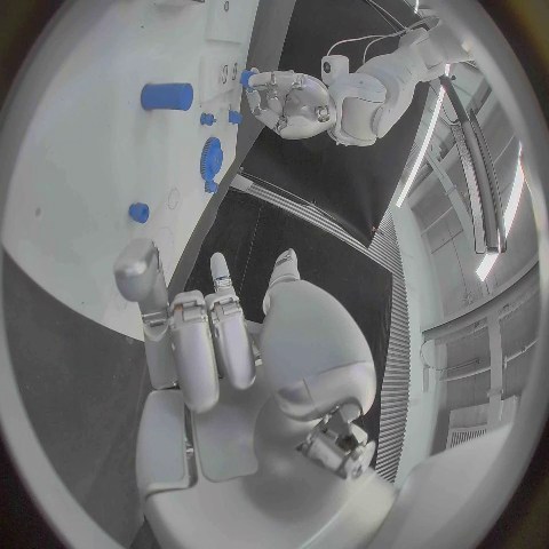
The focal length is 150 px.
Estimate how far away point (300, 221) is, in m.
0.969
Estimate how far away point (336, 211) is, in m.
1.060
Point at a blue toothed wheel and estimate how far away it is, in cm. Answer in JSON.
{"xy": [212, 154], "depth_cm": 21.1}
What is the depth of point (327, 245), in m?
0.980
